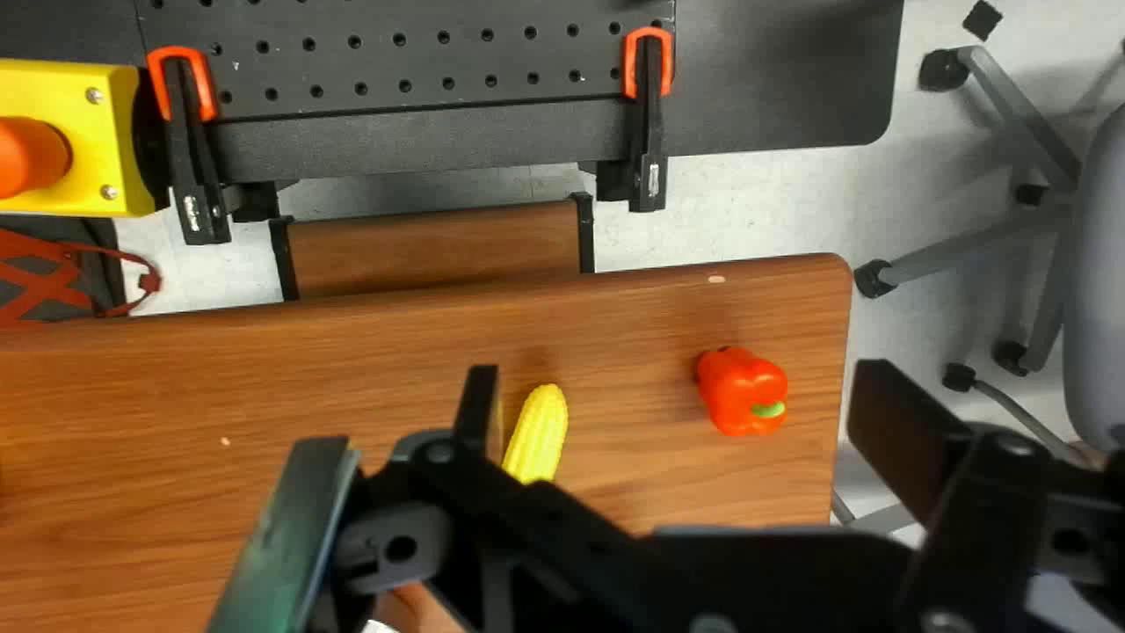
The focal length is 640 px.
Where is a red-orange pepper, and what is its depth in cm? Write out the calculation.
Location: (743, 390)
Endpoints: (698, 392), (787, 392)
Apparent size = 787 - 698 = 89 px
Real size ~ 5.4 cm
Depth = focal length * real size / apparent size = 640 * 5.4 / 89 = 38.8 cm
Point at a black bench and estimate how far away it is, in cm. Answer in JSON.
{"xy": [781, 69], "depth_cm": 43.8}
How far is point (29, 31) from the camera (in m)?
0.356
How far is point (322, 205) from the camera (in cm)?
110.1
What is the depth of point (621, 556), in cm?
8.3
